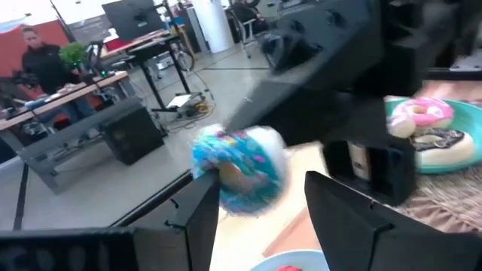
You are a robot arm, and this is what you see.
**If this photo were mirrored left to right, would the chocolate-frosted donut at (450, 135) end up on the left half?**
Yes

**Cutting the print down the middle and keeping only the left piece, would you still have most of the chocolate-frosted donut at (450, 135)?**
No

